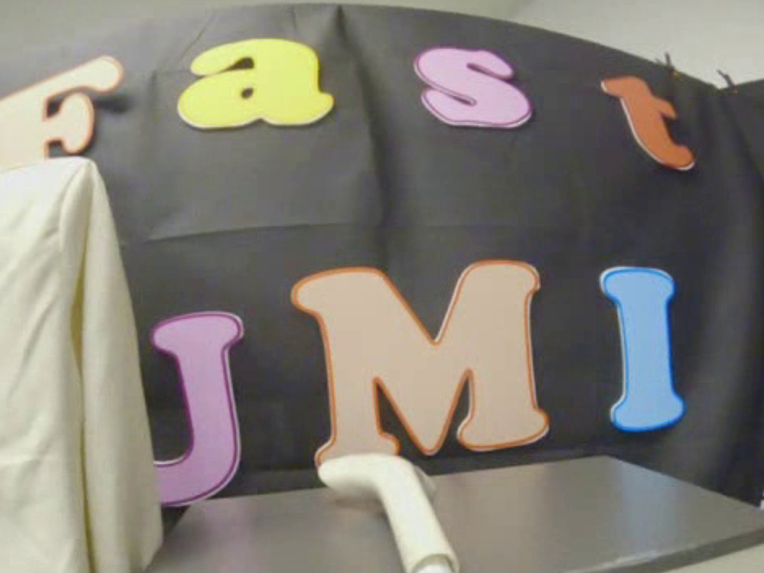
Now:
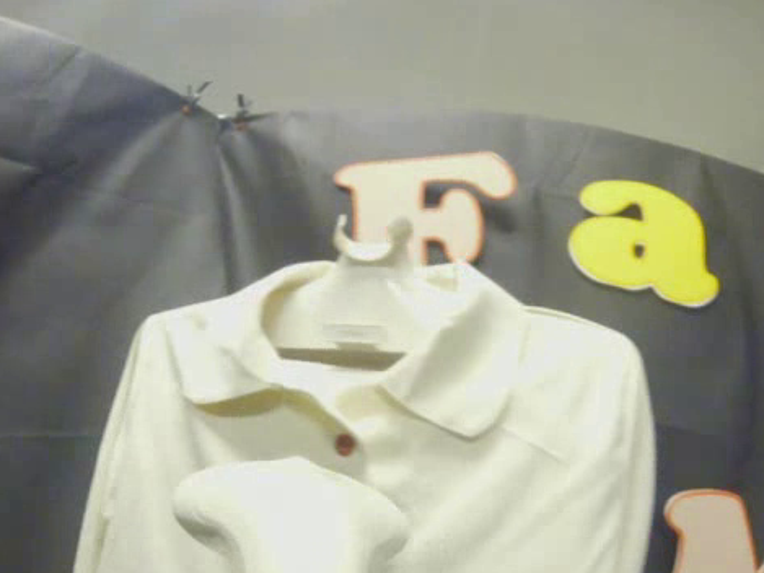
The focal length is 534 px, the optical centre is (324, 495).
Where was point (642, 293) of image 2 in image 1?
[252, 125]
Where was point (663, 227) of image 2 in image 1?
[274, 68]
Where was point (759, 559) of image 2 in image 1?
[431, 329]
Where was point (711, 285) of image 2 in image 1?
[325, 102]
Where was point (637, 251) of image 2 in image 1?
[246, 93]
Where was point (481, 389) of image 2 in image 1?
out of view
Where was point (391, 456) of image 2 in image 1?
out of view
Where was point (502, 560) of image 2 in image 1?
out of view
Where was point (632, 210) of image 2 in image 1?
[243, 63]
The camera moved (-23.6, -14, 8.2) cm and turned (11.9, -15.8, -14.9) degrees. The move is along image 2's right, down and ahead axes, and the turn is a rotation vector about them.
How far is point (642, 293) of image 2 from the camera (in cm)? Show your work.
Match in image 1: (252, 125)
Lens distortion: too large to triangulate
Estimated depth ~ 59.5 cm
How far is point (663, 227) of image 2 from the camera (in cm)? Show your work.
Match in image 1: (274, 68)
Lens distortion: too large to triangulate
Estimated depth ~ 57.8 cm
